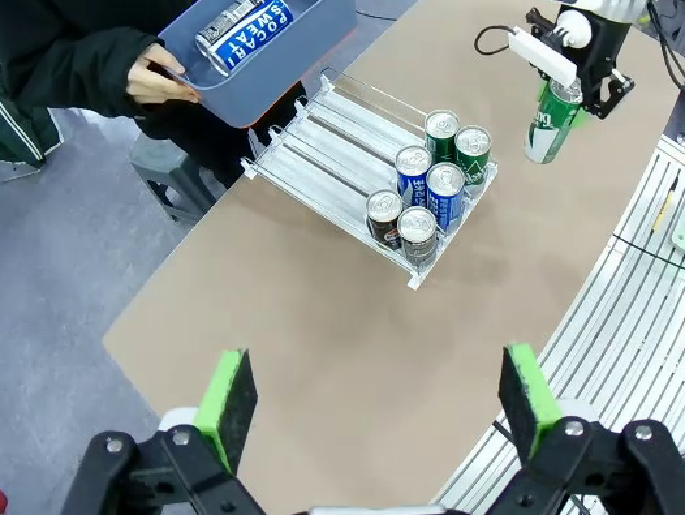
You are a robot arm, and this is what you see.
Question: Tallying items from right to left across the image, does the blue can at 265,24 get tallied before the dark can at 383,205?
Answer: No.

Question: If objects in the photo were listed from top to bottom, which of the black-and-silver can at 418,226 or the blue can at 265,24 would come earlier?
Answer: The blue can.

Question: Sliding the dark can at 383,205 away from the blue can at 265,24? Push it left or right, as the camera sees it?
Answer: Right.

